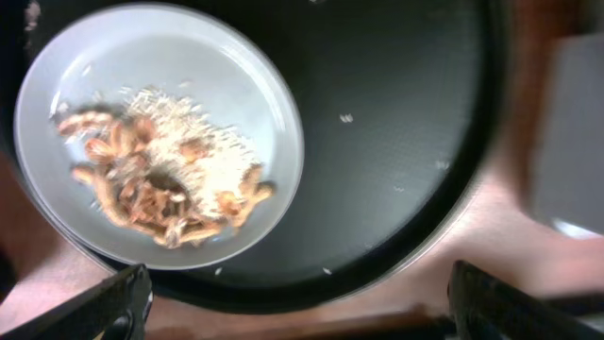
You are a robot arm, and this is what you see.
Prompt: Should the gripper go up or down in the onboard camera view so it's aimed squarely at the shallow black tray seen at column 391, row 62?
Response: Up.

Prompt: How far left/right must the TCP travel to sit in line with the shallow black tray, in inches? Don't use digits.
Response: Right by three inches.

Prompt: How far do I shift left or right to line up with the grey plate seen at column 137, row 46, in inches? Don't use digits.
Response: Left by four inches.

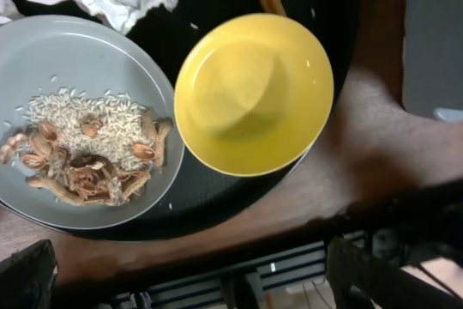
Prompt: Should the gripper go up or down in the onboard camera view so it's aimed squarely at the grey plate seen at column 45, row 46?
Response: Up.

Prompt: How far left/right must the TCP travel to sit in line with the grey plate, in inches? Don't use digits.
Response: Left by four inches.

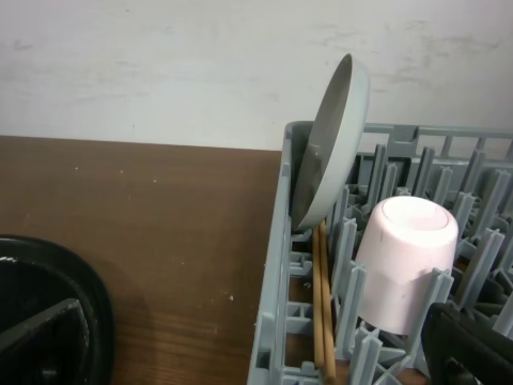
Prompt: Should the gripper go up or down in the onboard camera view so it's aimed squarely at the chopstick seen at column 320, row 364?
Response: Down.

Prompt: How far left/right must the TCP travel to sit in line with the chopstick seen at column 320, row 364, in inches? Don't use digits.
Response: Right by two inches.

